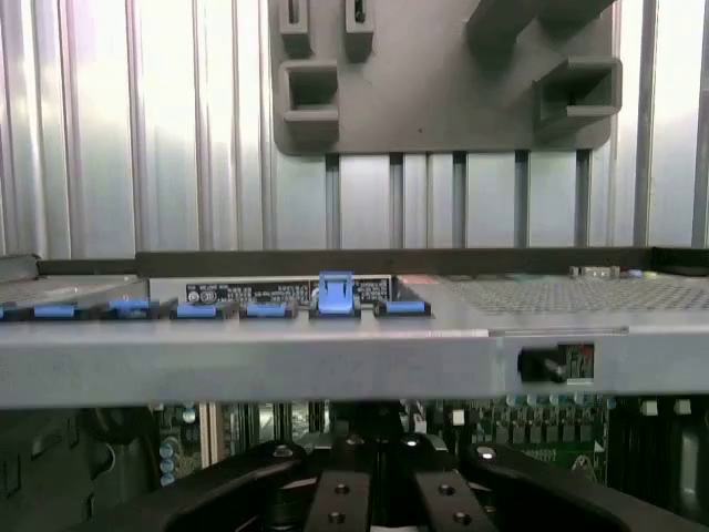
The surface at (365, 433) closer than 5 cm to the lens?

no

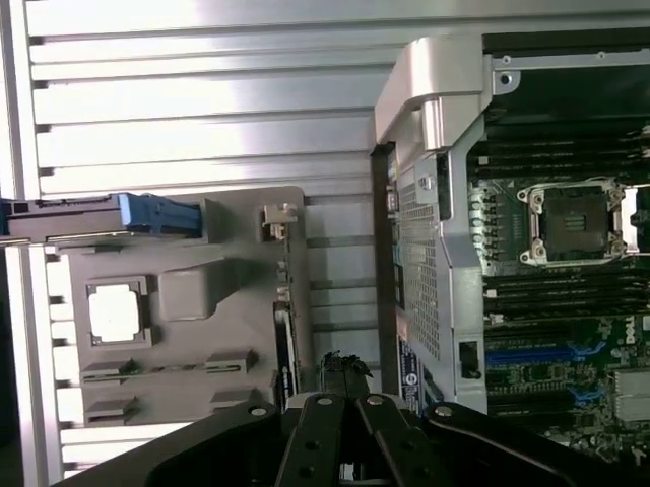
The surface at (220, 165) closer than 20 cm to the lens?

no

